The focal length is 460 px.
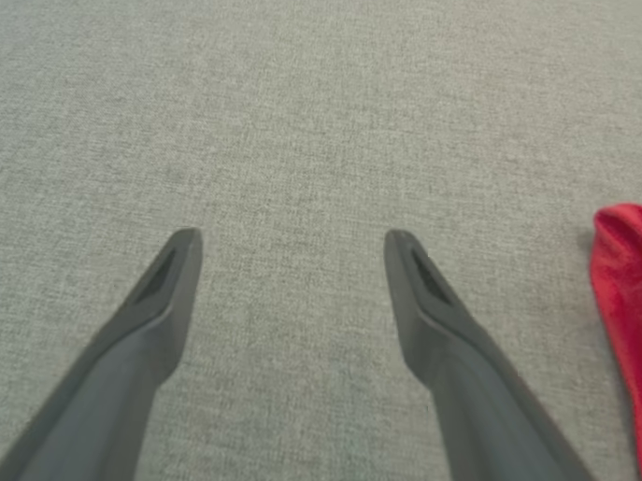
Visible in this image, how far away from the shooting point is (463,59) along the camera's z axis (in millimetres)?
230

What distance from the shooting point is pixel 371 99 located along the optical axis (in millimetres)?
203

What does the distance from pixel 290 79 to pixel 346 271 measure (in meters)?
0.104

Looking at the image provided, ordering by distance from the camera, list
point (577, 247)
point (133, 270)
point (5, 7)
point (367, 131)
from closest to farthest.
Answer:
1. point (133, 270)
2. point (577, 247)
3. point (367, 131)
4. point (5, 7)

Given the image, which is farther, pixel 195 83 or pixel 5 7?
pixel 5 7

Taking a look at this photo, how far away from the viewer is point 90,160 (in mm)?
166

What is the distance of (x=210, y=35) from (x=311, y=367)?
17.8cm

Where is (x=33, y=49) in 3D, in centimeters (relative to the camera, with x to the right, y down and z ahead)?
(-14.4, -9.6, 20.9)

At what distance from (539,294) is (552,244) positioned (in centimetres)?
2.3

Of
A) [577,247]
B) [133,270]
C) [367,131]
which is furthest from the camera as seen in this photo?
[367,131]

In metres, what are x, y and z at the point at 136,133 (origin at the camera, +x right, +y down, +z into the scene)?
(-0.074, -0.044, 0.177)

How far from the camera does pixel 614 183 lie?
18.8 centimetres

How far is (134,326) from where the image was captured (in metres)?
0.076

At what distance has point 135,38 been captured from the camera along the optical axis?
218 millimetres

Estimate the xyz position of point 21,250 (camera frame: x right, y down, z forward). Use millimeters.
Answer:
(-99, 3, 142)

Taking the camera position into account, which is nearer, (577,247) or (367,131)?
(577,247)

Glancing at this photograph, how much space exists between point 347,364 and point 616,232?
0.102 meters

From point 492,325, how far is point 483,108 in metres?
0.106

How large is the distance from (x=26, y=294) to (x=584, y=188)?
8.04 inches

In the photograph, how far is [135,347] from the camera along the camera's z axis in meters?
0.074

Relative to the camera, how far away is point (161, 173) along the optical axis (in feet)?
0.544

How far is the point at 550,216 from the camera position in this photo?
175 millimetres

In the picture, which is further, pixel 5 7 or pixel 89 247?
pixel 5 7
